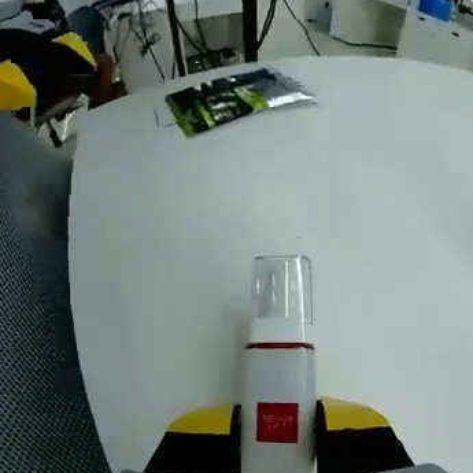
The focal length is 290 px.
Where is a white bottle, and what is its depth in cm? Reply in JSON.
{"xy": [277, 407], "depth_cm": 9.7}
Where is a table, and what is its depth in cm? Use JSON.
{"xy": [185, 228], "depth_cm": 19.6}
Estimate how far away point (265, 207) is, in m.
0.21
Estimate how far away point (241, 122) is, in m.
0.26
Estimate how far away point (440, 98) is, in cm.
35.2
